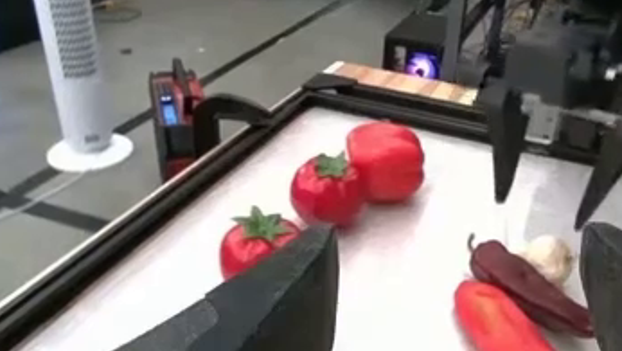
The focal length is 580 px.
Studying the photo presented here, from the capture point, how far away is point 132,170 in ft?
7.667

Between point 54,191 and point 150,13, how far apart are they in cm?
221.9

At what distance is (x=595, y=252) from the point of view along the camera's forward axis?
0.308ft

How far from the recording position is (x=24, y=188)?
222.8 cm

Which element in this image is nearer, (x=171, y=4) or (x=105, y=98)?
(x=105, y=98)

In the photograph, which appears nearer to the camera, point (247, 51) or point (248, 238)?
point (248, 238)

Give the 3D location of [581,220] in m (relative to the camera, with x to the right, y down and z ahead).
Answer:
(0.196, 0.033, 0.400)

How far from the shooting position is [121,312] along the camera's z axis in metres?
0.477

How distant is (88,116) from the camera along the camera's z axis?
92.03 inches

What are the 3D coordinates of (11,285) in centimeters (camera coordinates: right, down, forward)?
(-82.0, 30.3, 178.2)

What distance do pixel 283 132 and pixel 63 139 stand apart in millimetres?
1979

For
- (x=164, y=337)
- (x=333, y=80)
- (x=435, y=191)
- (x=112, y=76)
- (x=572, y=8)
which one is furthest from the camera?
(x=112, y=76)

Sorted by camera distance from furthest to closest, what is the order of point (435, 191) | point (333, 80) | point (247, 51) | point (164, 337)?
point (247, 51), point (333, 80), point (435, 191), point (164, 337)

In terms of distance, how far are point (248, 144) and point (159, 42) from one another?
3.101 m

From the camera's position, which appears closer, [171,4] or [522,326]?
[522,326]

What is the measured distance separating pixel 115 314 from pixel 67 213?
5.710ft

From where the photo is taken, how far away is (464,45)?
2399 mm

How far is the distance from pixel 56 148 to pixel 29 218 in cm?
48.3

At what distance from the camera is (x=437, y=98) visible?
0.834 metres

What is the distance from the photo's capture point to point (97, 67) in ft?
7.528

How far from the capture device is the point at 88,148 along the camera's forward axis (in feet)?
7.870

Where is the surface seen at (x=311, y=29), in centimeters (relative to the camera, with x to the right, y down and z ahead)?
(1.6, -97.0, 389.3)
